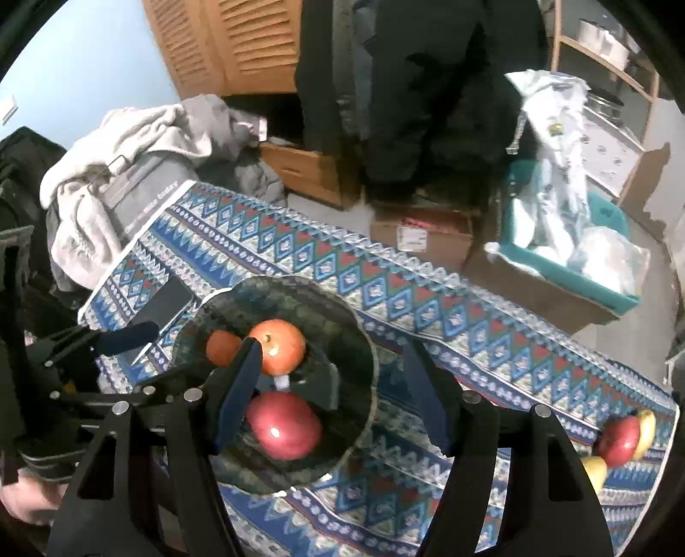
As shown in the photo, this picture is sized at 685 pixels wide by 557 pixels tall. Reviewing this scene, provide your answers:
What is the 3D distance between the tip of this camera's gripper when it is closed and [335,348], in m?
0.165

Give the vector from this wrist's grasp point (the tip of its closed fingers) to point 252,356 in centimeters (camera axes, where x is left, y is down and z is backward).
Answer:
(3.3, -0.4, 2.8)

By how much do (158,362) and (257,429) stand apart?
0.213 m

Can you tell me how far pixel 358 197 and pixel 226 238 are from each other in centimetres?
57.7

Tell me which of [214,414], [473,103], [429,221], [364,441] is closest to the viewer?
[214,414]

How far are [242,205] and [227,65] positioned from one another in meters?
0.560

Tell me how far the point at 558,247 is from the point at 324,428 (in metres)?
0.467

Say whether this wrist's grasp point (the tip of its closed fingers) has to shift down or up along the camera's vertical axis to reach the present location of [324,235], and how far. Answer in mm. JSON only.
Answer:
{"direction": "up", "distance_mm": 92}

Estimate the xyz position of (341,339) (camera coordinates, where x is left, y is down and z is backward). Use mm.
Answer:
(-11, 71, -294)

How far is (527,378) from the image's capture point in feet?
0.735

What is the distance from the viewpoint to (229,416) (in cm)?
7.1

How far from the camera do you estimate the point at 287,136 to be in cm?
83.8

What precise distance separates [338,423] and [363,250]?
0.689 ft

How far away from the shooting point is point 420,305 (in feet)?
0.958

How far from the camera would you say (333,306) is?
317 millimetres

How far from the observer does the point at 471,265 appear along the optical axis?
561mm

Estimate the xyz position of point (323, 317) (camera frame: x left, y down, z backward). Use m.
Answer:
(0.010, 0.048, -0.315)

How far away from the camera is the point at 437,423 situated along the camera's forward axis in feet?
0.218

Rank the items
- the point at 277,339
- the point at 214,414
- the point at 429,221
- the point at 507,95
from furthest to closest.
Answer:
1. the point at 429,221
2. the point at 507,95
3. the point at 277,339
4. the point at 214,414

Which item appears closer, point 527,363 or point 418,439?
point 418,439

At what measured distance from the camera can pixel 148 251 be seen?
0.404 meters

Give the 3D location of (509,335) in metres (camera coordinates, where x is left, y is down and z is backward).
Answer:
(-0.201, 0.066, -0.244)

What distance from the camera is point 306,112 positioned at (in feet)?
1.640

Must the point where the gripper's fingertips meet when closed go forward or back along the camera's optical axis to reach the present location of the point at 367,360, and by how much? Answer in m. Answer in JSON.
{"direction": "forward", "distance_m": 0.104}

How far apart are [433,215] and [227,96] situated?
762 mm

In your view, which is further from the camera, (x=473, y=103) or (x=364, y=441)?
(x=473, y=103)

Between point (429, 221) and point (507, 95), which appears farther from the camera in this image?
point (429, 221)
